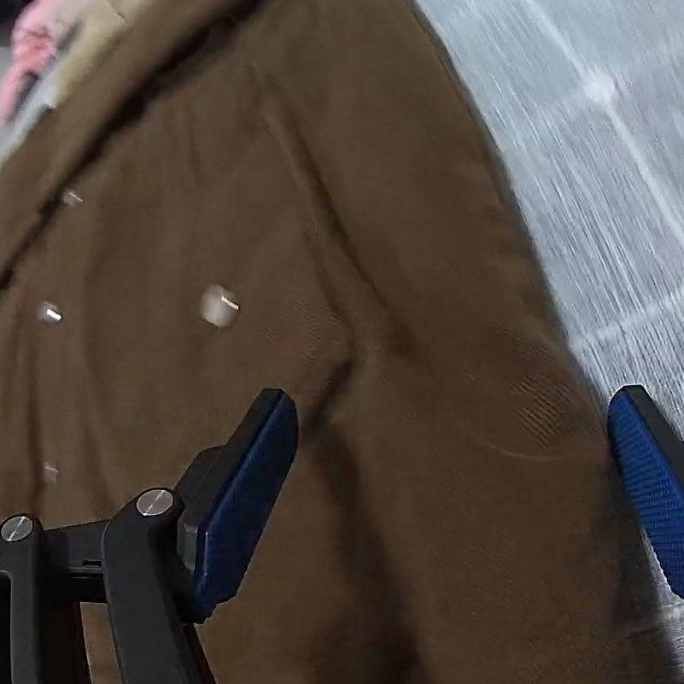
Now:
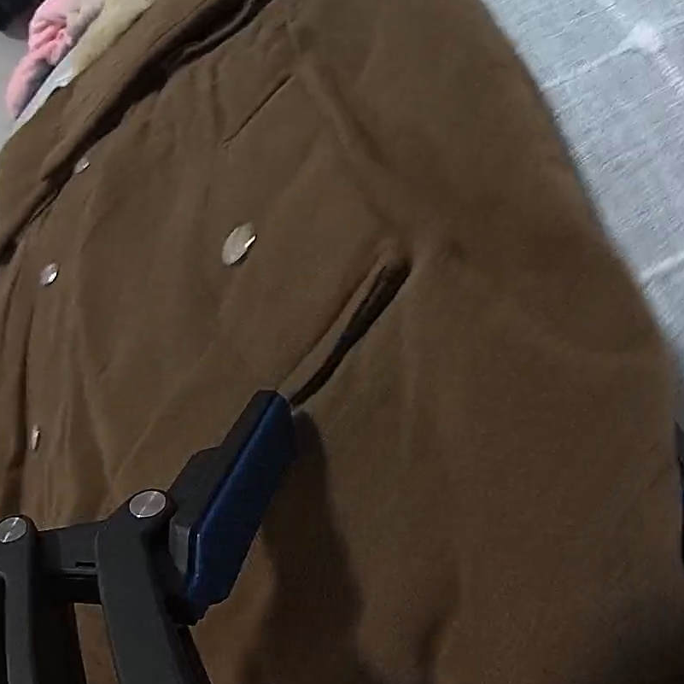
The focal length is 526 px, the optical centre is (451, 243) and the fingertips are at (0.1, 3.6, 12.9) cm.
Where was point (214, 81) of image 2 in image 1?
[191, 122]
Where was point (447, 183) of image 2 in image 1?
[402, 257]
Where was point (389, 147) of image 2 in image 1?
[348, 211]
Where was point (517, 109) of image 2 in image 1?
[468, 176]
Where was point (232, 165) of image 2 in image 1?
[211, 213]
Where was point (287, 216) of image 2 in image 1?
[260, 274]
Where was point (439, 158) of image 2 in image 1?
[393, 228]
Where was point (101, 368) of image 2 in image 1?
[105, 409]
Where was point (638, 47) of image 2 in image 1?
[594, 100]
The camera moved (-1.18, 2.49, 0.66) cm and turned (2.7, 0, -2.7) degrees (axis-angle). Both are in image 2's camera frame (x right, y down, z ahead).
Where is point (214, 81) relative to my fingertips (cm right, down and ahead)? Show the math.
In image 1: (191, 122)
Lens distortion: large, but it mostly cancels out here
Corrected for the turn = (191, 122) rotated by (-2.7, 0, 2.7) degrees = (199, 136)
Shift in y = 136 − 81 = 55 px
Pixels from centre = 136 − 243 = -107 px
Depth = (focal length × move down − pixels from centre × move ahead) ÷ shift = (526 × 2.49 − (-107) × 0.66) ÷ 55 = (1309.74 − (-70.62)) ÷ 55 = 1380.36 ÷ 55 = 25.1 cm
Right of the camera ≈ -12.7 cm
Down from the camera ≈ -8.6 cm
Offset = (right, down, depth) − fingertips = (-12.7, -8.6, 25.1) − (0.1, 3.6, 12.9) = (-12.8, -12.2, 12.2) cm
If I closed now, would that point be between the fingertips? no
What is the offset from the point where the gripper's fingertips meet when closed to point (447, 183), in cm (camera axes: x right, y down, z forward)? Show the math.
In image 1: (402, 257)
Lens distortion: small
Corrected for the turn = (402, 257) rotated by (-2.7, 0, 2.7) degrees = (401, 280)
Shift in y = 280 − 183 = 97 px
Pixels from centre = 280 − 243 = 37 px
Depth = (focal length × move down − pixels from centre × move ahead) ÷ shift = (526 × 2.49 − 37 × 0.66) ÷ 97 = (1309.74 − 24.42) ÷ 97 = 1285.32 ÷ 97 = 13.3 cm
Right of the camera = (x − centre x) × depth ÷ focal length = (447 − 451) × 13.3 ÷ 526 = -0.1 cm
Down from the camera = (y − centre y) × depth ÷ focal length = (183 − 243) × 13.3 ÷ 526 = -1.5 cm
Offset = (right, down, depth) − fingertips = (-0.1, -1.5, 13.3) − (0.1, 3.6, 12.9) = (-0.2, -5.1, 0.4) cm
If I closed now, would that point be between the fingertips? no
